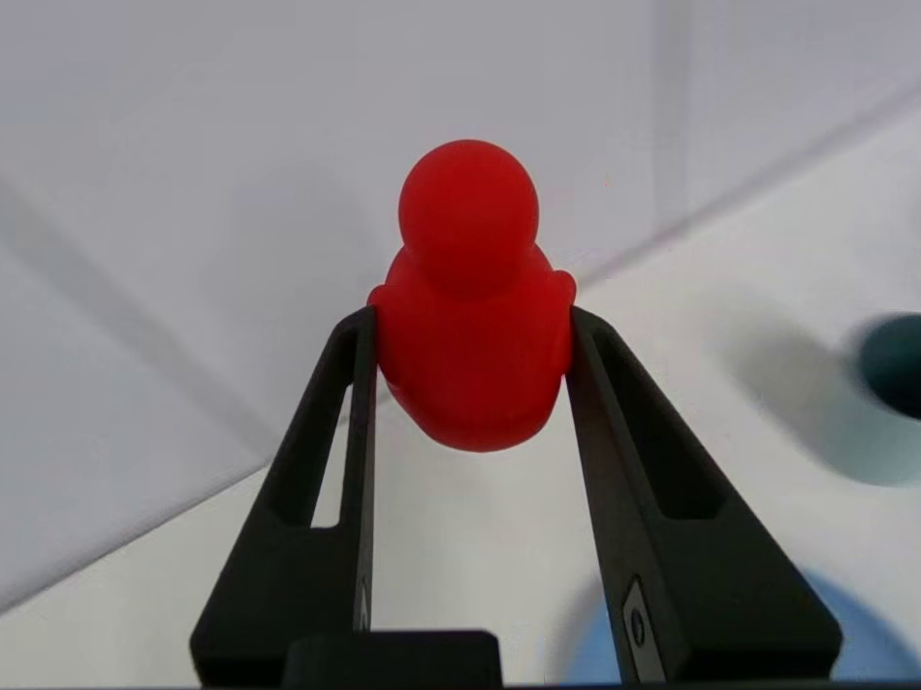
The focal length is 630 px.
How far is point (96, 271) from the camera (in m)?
0.368
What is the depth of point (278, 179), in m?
0.376
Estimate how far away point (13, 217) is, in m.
0.328
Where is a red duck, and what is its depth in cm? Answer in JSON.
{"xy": [473, 298], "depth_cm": 10.9}
